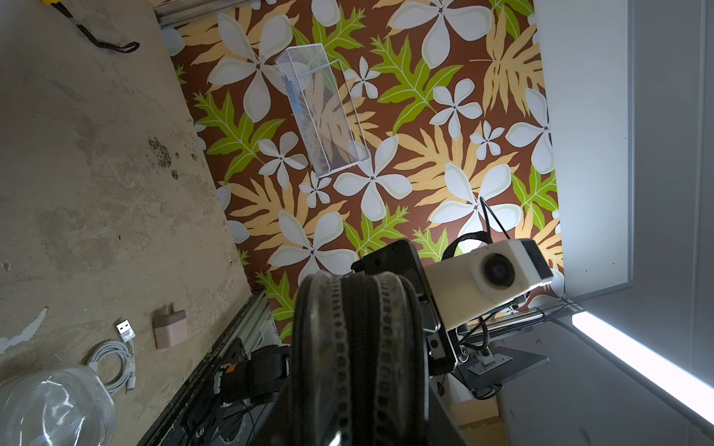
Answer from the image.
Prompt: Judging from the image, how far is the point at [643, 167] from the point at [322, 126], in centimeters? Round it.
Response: My estimate is 97 cm.

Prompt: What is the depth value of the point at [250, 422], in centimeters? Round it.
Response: I'd estimate 55 cm.

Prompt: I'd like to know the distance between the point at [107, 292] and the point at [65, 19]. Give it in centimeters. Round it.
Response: Looks like 38 cm.

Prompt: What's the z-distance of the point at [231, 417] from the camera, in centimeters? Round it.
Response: Approximately 50 cm.

